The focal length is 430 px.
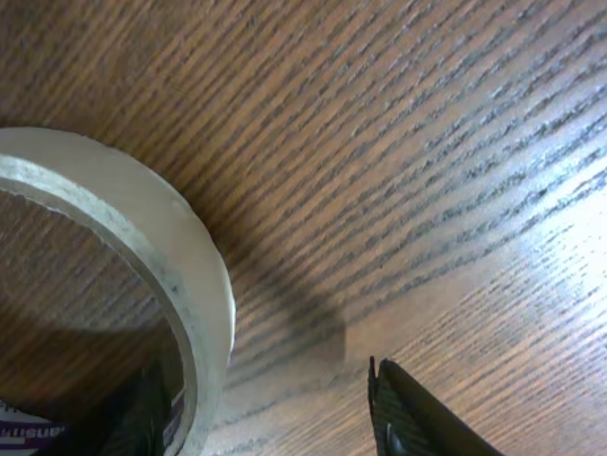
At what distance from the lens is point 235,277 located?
102mm

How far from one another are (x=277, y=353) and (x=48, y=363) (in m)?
0.062

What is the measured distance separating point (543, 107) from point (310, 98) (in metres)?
0.047

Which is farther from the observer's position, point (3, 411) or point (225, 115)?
point (3, 411)

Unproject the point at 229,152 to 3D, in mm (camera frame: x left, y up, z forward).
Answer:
(16, 16, 91)

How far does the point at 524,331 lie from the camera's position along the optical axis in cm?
10.7

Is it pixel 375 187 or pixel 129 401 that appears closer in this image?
pixel 129 401

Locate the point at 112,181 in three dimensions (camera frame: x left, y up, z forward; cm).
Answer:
(3.5, 0.9, 7.6)

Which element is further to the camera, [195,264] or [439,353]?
[439,353]

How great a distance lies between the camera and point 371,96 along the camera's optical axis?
0.289 ft

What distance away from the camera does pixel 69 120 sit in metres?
0.089

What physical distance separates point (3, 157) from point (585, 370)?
135mm

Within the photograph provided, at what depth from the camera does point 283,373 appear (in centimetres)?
11.1

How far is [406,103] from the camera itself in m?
0.088

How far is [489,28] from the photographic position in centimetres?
8.4

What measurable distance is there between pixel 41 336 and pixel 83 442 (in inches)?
2.45

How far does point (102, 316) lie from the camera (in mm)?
105

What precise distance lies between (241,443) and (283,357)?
0.032 metres

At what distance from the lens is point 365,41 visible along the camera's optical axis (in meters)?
0.084

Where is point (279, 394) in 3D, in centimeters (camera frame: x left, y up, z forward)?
(0.6, -4.4, 11.4)
